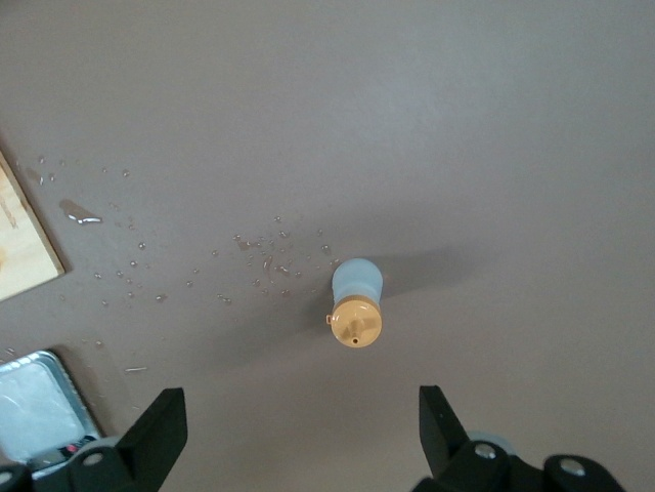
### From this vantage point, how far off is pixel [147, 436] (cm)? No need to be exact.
12cm

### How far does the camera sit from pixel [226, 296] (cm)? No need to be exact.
59cm

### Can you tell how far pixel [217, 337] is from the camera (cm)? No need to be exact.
60cm

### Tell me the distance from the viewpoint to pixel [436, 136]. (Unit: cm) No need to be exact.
52cm

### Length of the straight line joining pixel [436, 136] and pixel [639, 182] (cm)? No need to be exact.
27cm

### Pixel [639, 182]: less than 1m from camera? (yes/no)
yes

